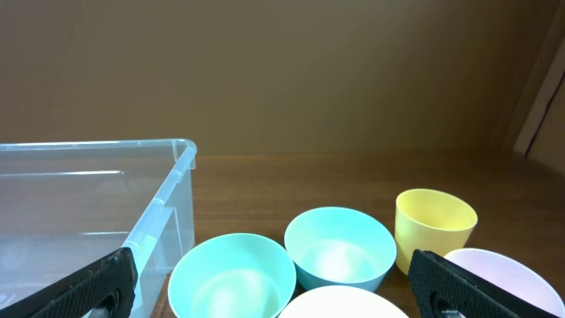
<question>The pink cup @ [497, 268]: left or right of the hand?</question>
<answer>Right for the pink cup @ [497, 268].</answer>
<question>By how much should the gripper move forward to bring its tips level with the yellow cup @ [436, 217]?</question>
<answer>0.208 m forward.</answer>
<question>Determine the displacement, expressed in the gripper frame, that brings the fingertips to the mint-green bowl @ [232, 281].</question>
<answer>To get to the mint-green bowl @ [232, 281]: 0.054 m left, 0.185 m down and 0.160 m forward.</answer>
<question>Which way should I jog the tool to line it up with the yellow cup @ [436, 217], left or right?</question>
<answer>The yellow cup @ [436, 217]? right.</answer>
<question>Pick whichever of the container @ [97, 194] and the blue bowl @ [340, 244] is closer to the fingertips.</question>
<answer>closer: the blue bowl</answer>
